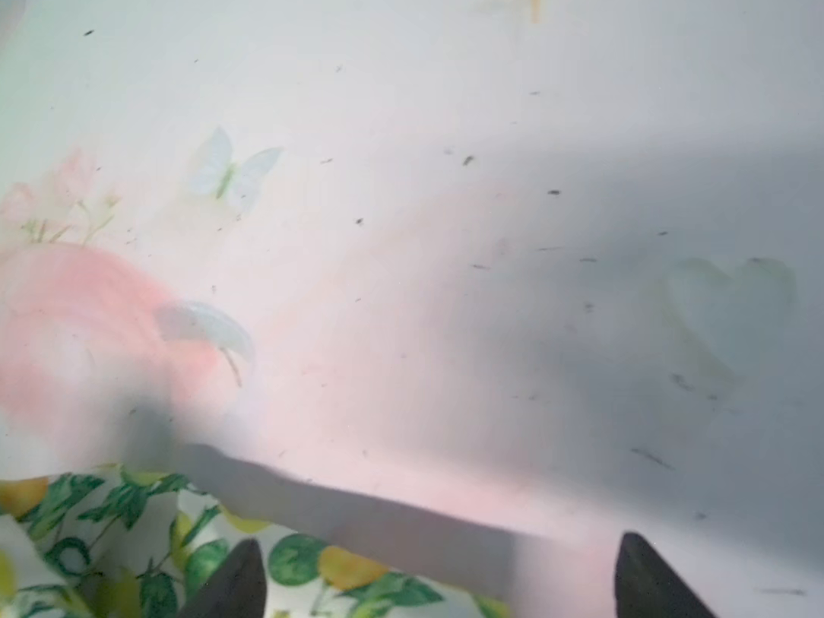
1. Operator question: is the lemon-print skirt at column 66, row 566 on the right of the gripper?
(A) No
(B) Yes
(A) No
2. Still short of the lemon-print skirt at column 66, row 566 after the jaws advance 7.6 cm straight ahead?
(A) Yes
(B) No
(B) No
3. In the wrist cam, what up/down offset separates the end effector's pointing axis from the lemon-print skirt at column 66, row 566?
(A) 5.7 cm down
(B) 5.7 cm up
(A) 5.7 cm down
